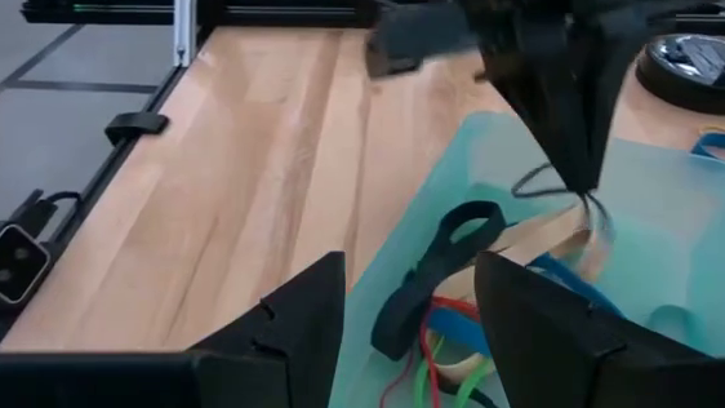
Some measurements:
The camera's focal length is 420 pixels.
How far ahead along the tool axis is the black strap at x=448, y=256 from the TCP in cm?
Around 15.9 cm forward.
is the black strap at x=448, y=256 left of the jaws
No.
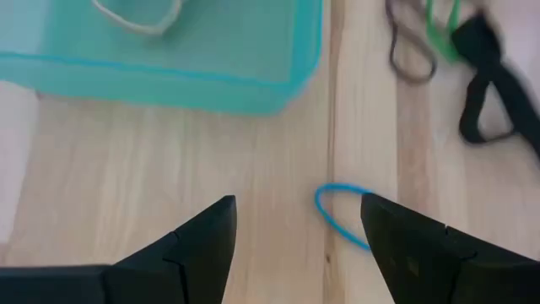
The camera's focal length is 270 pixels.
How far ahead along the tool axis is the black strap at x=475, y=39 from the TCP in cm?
Around 9.4 cm forward.
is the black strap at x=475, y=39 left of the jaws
No.
